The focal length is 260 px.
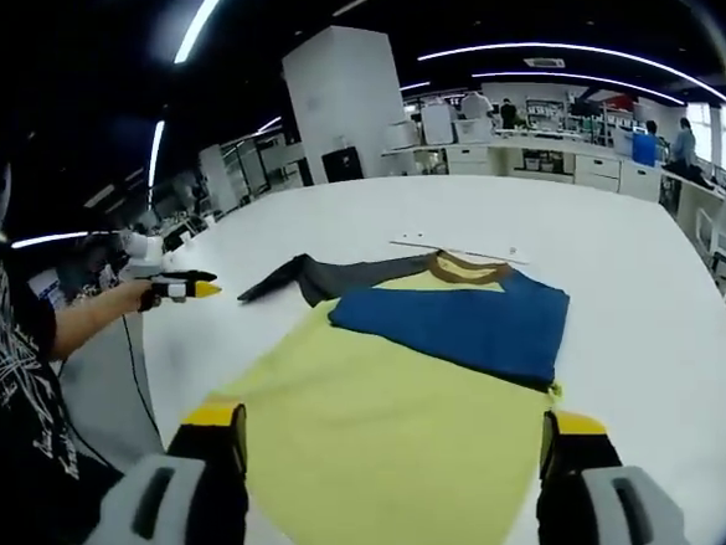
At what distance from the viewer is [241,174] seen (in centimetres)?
513.2

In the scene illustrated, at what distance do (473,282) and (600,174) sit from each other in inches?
78.32

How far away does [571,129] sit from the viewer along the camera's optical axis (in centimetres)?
338.0

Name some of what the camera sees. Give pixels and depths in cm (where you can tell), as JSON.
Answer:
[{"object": "brown collar", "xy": [469, 267], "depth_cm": 38.8}, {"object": "dark grey sleeve", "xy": [314, 273], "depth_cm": 49.0}, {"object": "white table", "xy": [624, 257]}]

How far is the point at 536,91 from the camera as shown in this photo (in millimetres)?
3753

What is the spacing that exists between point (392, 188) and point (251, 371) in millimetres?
861

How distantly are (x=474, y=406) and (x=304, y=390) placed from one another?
0.185 m

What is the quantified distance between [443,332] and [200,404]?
347mm

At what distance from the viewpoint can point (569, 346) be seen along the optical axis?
217 mm

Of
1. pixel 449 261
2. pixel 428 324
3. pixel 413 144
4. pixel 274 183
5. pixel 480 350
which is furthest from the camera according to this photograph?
pixel 274 183

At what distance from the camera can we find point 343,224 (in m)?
0.745

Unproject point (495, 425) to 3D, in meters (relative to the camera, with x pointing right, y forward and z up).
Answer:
(0.115, 0.180, -0.135)

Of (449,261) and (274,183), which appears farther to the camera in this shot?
(274,183)

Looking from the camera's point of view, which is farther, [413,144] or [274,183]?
[274,183]

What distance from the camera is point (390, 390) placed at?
9.73 inches

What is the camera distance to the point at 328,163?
104.01 inches

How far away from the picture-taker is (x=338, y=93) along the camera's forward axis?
2.359 metres

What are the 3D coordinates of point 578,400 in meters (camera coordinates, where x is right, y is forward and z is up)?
(0.203, 0.162, -0.120)
